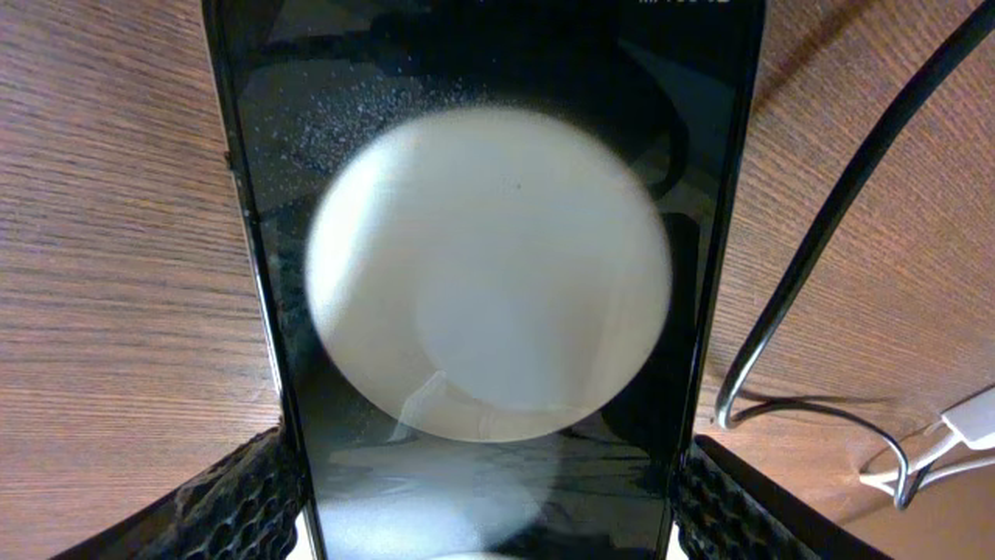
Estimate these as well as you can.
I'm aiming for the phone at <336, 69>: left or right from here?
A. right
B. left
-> B.
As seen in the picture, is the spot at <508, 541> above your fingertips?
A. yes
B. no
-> B.
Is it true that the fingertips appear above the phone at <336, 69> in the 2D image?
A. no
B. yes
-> A.
